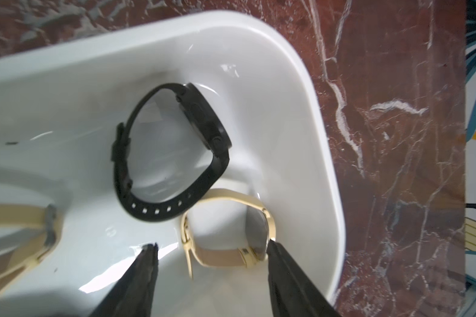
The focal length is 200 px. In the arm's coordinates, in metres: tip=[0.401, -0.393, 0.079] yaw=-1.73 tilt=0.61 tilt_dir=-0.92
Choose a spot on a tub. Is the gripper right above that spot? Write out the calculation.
Tub: at (284, 88)
Where the gripper would land: (184, 215)
Gap right in the image ~ 0.042 m
Gap up in the image ~ 0.074 m
Image right, in the arm's axes = (cos(yaw), sin(yaw)) = (cos(-1.73), sin(-1.73)) = (-0.159, -0.987)
Image up, in the arm's axes = (-sin(yaw), cos(yaw)) = (0.987, -0.159)
Move = gap right * image right + gap up * image up = 0.042 * (-0.159, -0.987) + 0.074 * (0.987, -0.159) = (0.066, -0.053) m
New position = tip + move = (0.401, -0.393) + (0.066, -0.053) = (0.467, -0.446) m
Length of the move = sqrt(0.066**2 + (-0.053)**2) = 0.085 m
Lined up (within 0.02 m)? 0.085 >= 0.02, so no
